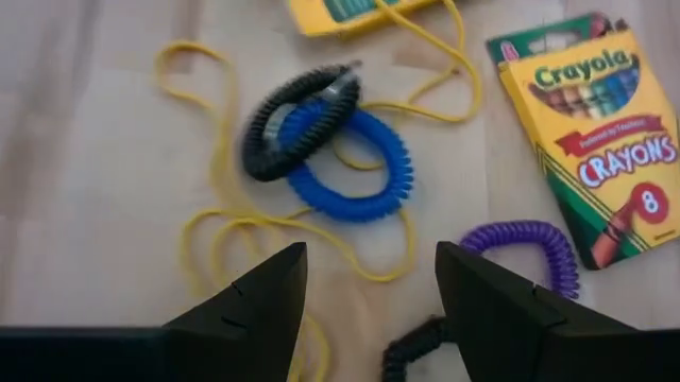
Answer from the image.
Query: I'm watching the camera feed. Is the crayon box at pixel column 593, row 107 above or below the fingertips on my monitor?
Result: above
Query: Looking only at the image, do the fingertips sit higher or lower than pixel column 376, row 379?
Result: higher
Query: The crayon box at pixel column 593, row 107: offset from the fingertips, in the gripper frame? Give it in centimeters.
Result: 10.2 cm to the right, 4.0 cm up and 6.1 cm forward
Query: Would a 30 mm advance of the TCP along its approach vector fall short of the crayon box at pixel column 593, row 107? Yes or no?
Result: yes
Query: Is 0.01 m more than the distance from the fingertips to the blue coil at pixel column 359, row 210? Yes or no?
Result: no
